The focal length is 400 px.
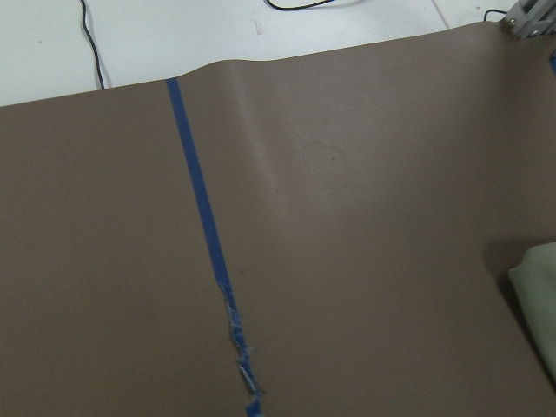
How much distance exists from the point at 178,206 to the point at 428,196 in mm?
218

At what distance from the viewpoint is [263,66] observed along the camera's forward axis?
38.9cm

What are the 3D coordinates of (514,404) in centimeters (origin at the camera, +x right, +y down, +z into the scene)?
(17.8, 14.6, 30.2)

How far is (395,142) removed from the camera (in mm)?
378

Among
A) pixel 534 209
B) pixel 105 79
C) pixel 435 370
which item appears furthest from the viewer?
pixel 105 79

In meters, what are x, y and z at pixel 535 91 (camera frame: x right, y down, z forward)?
(0.269, -0.125, 0.422)

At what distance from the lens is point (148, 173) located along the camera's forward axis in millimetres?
337

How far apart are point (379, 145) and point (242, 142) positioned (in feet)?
0.413

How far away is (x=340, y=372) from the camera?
299 millimetres

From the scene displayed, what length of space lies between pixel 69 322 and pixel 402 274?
0.256 m

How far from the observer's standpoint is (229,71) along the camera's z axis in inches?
14.96

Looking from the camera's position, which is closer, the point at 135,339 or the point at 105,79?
the point at 135,339

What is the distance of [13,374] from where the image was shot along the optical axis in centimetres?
27.2

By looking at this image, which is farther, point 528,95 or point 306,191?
point 528,95

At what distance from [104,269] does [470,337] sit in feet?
0.944

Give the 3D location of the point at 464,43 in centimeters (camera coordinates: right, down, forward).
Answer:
(19.9, -17.9, 43.2)

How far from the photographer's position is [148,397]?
10.93 inches

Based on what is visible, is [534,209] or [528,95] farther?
[528,95]

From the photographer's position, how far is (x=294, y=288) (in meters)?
0.317

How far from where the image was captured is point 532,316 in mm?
328

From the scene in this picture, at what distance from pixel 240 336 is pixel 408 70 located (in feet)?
1.004

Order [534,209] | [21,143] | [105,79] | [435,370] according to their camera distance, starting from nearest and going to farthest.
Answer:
[435,370]
[21,143]
[534,209]
[105,79]

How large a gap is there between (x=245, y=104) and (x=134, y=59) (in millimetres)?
215
